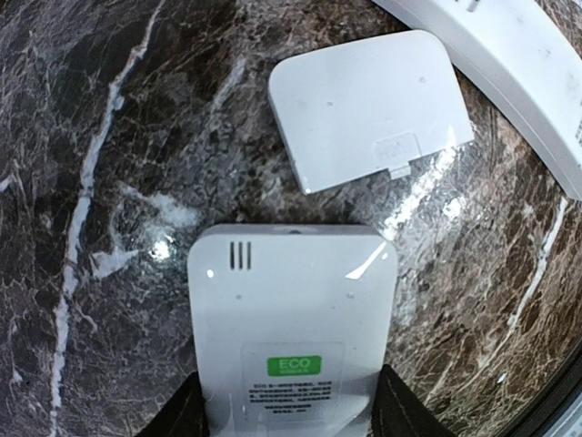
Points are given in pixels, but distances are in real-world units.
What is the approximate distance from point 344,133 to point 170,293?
71 mm

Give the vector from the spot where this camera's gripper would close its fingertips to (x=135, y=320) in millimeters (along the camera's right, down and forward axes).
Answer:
(-53, -19, 2)

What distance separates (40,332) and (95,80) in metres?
0.100

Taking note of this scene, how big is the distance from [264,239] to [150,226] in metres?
0.040

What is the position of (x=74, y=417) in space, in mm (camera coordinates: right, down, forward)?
(-99, 93, 103)

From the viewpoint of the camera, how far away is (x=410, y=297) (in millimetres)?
96

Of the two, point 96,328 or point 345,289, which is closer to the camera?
point 345,289

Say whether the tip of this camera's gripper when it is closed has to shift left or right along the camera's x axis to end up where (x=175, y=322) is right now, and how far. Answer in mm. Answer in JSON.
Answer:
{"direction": "left", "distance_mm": 38}

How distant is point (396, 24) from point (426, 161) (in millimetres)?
45

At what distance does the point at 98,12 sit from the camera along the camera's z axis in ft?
0.249

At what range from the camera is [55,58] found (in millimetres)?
78

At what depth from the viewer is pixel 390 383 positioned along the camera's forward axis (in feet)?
0.246

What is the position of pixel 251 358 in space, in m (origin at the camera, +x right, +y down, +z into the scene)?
(-0.008, 0.036, 0.076)

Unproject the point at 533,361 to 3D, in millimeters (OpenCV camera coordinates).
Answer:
(122, 69, 107)

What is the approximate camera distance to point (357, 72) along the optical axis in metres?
0.074

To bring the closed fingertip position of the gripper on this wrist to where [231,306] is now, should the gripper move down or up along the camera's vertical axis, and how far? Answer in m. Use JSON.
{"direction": "up", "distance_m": 0.033}

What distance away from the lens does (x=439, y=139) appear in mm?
77

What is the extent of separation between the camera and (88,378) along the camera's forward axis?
3.90 inches

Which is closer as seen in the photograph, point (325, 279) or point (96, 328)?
point (325, 279)

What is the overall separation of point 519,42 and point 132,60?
4.61 inches

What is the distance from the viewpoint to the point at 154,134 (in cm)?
8.5

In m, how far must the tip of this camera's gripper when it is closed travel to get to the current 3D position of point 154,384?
0.052

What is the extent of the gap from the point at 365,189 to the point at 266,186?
2.9 centimetres

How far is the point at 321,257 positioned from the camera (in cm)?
7.3
